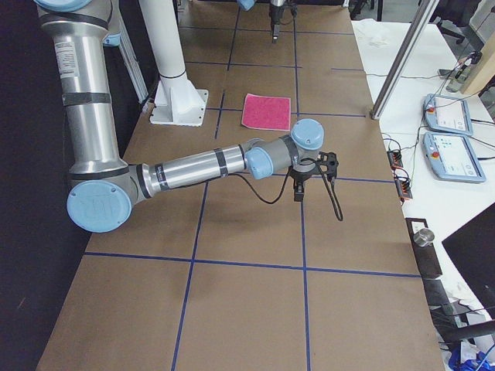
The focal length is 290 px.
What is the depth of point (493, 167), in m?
1.392
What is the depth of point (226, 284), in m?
0.975
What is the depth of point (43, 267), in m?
0.967
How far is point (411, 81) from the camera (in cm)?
178.2
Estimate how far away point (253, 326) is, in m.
0.899
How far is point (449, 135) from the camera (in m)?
1.474
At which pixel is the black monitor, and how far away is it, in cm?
(471, 248), 88.5 cm
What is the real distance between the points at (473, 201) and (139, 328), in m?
1.460
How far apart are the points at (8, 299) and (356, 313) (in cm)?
105.0
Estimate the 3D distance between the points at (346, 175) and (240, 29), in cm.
131.9
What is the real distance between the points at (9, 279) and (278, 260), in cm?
81.8
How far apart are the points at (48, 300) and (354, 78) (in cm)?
177.5
